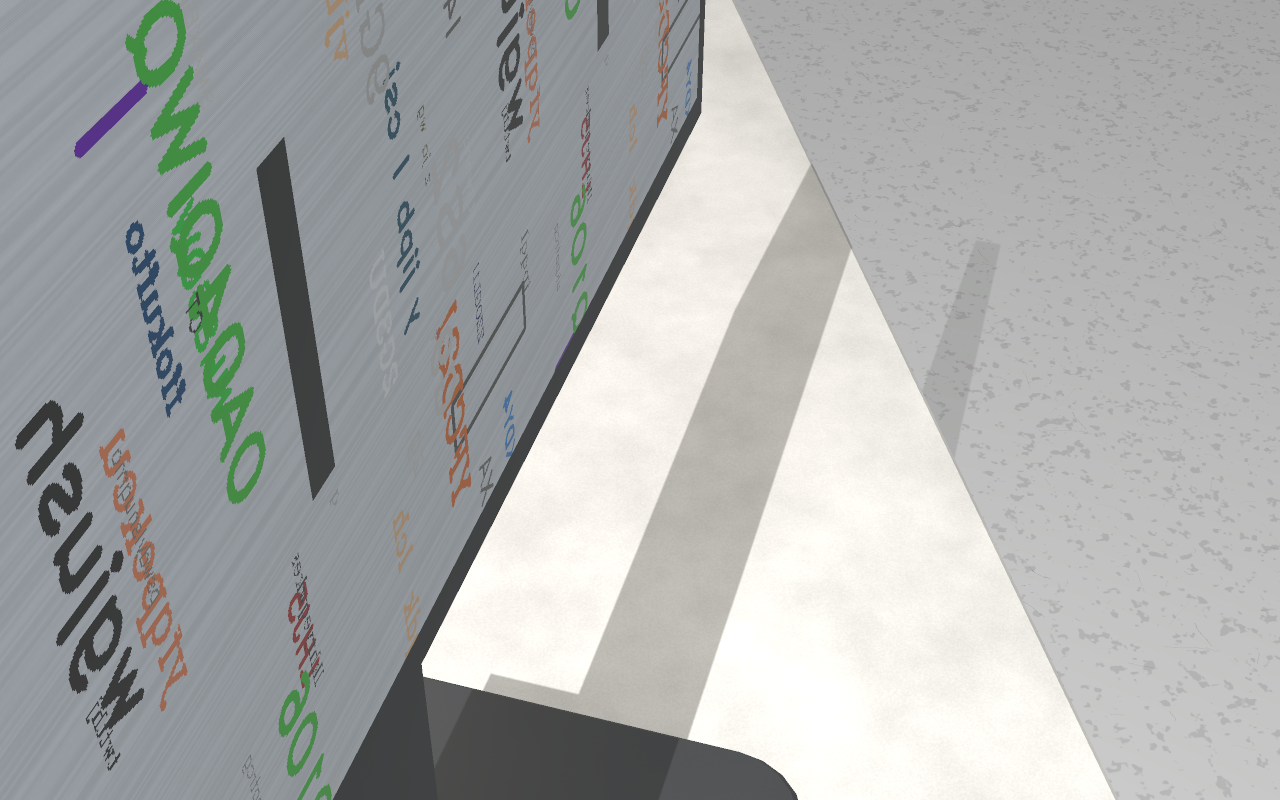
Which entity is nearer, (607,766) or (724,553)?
(607,766)

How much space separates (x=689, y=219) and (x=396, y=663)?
0.44m

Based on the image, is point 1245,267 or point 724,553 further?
point 1245,267

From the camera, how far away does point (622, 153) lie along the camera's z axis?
45.6cm

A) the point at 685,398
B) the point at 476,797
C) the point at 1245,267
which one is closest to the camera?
the point at 476,797

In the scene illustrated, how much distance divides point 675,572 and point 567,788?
107 mm

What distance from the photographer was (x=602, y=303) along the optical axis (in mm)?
469

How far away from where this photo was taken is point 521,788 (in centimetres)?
50.9

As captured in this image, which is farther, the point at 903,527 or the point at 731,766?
the point at 903,527

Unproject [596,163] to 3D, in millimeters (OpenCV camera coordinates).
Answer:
(-11, -62, 432)

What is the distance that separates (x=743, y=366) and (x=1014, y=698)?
0.628 feet

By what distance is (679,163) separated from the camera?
79.7 centimetres

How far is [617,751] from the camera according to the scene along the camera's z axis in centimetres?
51.9

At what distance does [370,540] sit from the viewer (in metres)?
0.32

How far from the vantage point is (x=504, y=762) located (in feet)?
1.69

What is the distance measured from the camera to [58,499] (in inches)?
8.26

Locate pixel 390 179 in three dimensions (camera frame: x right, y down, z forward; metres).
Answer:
(-0.045, -0.040, 0.297)

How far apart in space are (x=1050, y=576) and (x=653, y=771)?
0.97m

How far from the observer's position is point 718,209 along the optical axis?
767 mm

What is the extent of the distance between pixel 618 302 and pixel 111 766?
0.49 metres

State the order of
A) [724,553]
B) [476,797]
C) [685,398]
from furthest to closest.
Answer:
[685,398], [724,553], [476,797]

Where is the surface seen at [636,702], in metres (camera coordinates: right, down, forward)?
(-0.001, 0.100, 0.547)

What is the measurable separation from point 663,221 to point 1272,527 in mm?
919
